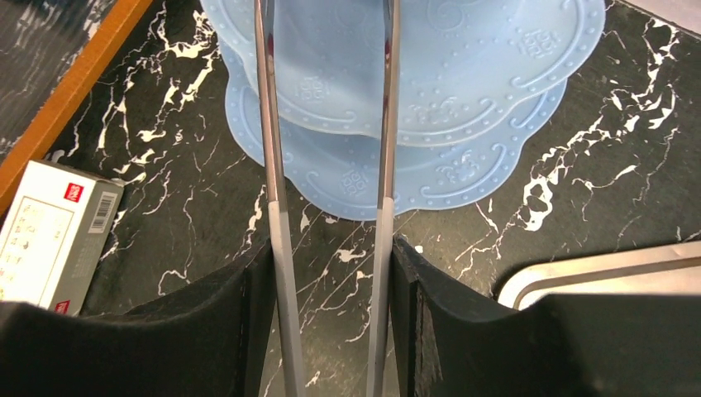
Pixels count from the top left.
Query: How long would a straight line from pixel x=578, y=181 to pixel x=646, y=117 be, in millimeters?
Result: 76
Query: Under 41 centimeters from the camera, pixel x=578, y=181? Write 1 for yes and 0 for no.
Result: 1
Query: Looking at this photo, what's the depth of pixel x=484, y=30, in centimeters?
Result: 16.9
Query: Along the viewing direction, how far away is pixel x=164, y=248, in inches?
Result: 11.1
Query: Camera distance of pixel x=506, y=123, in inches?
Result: 10.6
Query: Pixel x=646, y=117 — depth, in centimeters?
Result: 27.7
